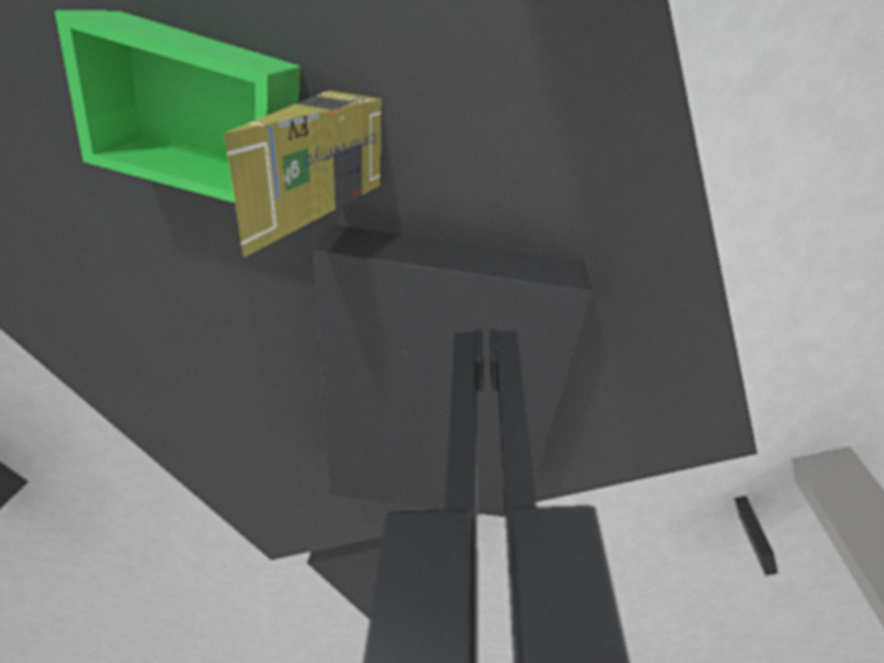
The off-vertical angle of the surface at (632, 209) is 90°.
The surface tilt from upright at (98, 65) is 0°.
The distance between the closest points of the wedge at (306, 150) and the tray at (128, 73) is 0.7in.
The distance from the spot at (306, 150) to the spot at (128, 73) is 5.6in.
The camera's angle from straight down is 37°.
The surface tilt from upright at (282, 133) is 15°.
